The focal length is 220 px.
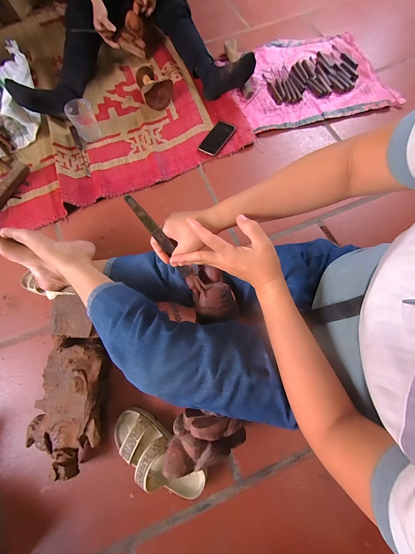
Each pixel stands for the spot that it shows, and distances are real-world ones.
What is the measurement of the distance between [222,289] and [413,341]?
290 millimetres

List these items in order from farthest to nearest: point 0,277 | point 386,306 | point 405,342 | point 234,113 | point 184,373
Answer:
point 234,113 → point 0,277 → point 184,373 → point 386,306 → point 405,342

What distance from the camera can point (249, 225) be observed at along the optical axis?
30.1cm

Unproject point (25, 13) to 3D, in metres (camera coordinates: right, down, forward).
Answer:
(-0.885, -1.283, 1.060)

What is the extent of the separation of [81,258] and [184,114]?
0.70 meters

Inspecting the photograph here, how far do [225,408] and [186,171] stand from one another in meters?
0.72

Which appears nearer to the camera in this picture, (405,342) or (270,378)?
(405,342)

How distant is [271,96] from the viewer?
2.807ft

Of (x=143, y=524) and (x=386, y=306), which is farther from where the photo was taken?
(x=143, y=524)

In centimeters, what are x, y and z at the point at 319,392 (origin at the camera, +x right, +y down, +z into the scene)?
(13.6, 14.1, 26.4)

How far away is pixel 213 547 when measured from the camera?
47.3cm

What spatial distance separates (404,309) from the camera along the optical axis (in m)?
0.21

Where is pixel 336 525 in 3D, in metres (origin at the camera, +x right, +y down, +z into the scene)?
(0.276, 0.530, 0.465)

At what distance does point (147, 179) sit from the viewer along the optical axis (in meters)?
0.75

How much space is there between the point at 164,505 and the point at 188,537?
93 mm

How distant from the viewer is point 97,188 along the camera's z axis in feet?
2.39

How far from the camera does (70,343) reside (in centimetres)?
50.5

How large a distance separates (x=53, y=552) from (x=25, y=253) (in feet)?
2.10

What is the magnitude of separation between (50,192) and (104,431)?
74.4 cm

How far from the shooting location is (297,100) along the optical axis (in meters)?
0.84

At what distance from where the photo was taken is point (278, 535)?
1.573ft

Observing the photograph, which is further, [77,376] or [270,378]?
[77,376]

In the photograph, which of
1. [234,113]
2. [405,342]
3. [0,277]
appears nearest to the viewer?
[405,342]
